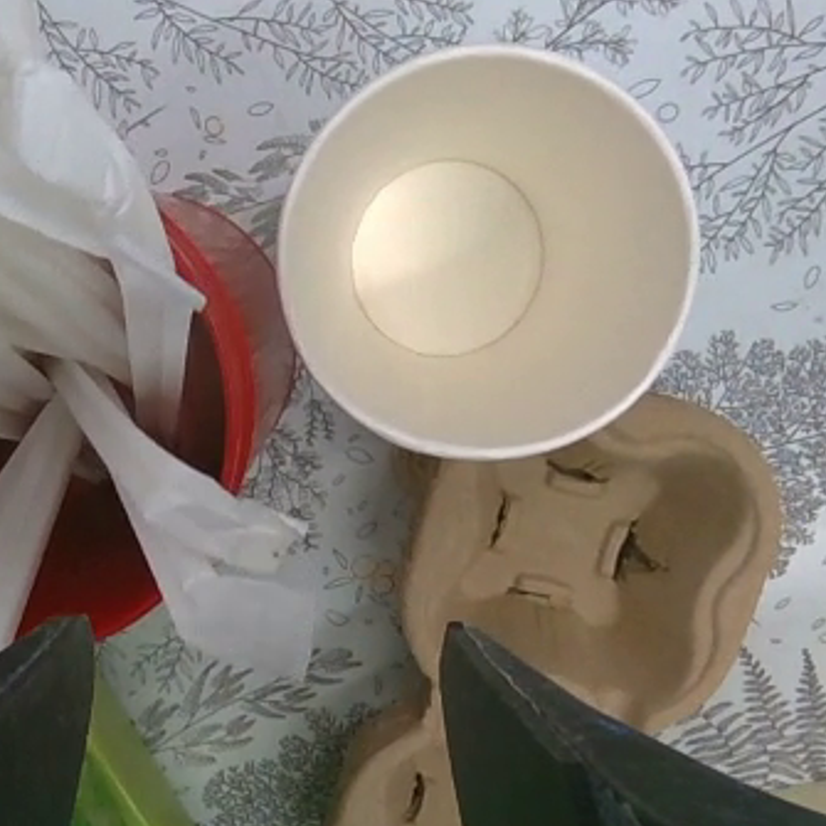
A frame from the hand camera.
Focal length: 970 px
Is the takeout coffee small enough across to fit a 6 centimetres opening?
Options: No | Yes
No

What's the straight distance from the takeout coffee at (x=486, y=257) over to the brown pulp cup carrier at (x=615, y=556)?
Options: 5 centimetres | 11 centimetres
11 centimetres

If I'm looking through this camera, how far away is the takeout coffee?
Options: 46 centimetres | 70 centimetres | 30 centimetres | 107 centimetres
30 centimetres

